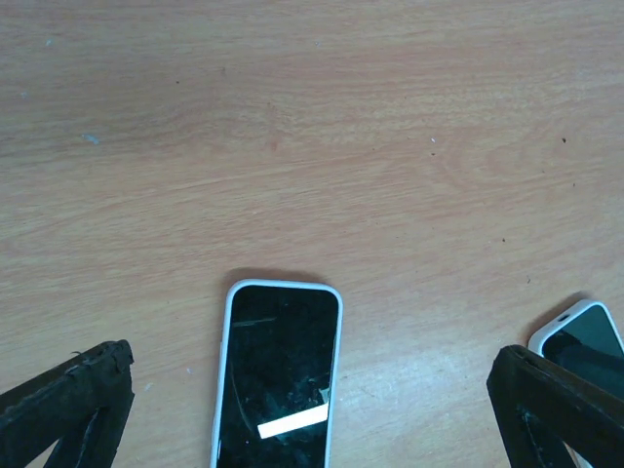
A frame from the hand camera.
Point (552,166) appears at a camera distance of 30.4 centimeters.
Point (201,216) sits 24.0 centimeters from the camera.
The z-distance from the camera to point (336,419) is 26.0 centimeters.
